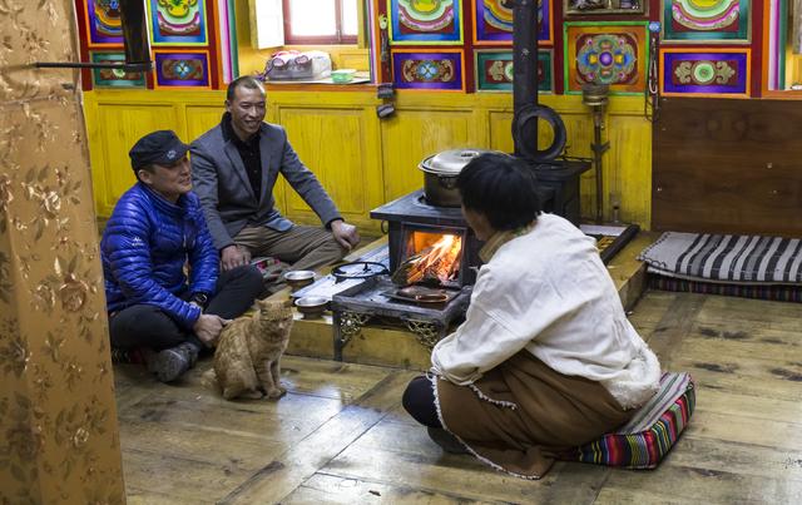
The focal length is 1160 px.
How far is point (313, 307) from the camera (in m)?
4.953
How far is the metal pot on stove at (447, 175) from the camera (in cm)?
522.3
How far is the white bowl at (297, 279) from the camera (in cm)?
535.2
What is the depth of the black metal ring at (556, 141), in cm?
559.8
